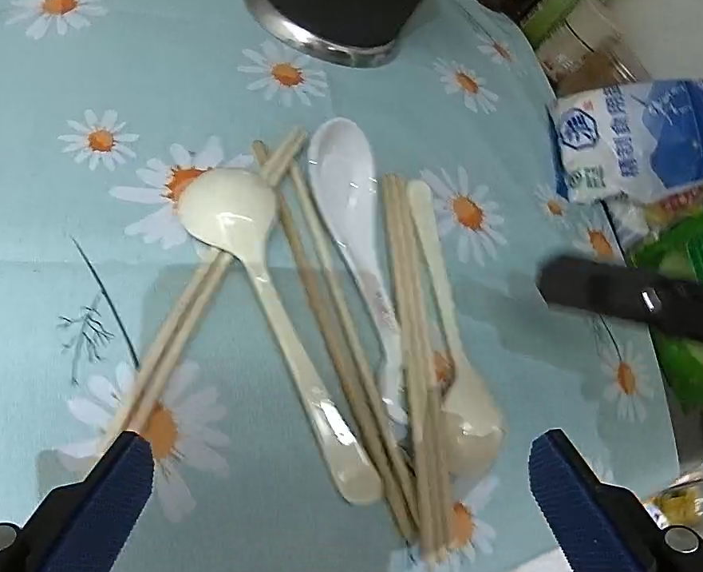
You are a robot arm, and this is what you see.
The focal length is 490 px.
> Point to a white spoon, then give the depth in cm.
(353, 200), 22.9 cm
